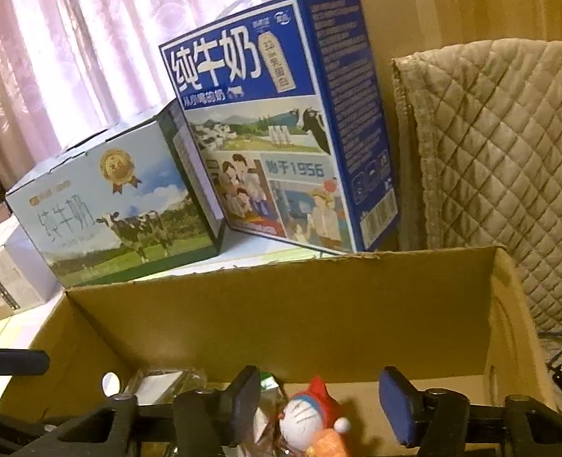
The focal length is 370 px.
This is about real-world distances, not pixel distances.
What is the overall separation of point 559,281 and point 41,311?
84.2 cm

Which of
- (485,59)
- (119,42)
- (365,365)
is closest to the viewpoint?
(365,365)

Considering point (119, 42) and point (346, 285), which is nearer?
point (346, 285)

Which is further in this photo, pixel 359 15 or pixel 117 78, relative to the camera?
pixel 117 78

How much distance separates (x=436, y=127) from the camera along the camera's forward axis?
15.38 inches

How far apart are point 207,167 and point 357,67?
0.776ft

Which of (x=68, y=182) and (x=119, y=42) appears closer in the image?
(x=68, y=182)

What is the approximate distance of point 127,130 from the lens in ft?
1.300

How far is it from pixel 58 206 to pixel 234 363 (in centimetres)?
33.6

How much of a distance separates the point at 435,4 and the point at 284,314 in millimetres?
394

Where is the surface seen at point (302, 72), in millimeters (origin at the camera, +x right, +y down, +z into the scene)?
(15, -135, 305)

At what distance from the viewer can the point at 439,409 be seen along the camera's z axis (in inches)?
2.98

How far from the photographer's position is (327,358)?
264 millimetres

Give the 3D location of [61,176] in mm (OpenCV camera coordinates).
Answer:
(-280, -76, 421)

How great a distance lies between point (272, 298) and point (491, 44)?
1.245ft

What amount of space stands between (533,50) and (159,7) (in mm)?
1230

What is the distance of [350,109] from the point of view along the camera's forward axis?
33.3 centimetres

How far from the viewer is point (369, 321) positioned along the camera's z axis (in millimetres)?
231

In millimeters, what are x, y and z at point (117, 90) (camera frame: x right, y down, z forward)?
(-644, -557, 1309)

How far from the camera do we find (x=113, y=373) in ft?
1.038

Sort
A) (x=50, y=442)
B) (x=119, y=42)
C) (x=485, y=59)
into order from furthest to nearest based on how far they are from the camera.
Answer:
(x=119, y=42) → (x=485, y=59) → (x=50, y=442)

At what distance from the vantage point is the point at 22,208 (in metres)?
0.444

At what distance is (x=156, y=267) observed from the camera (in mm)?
501
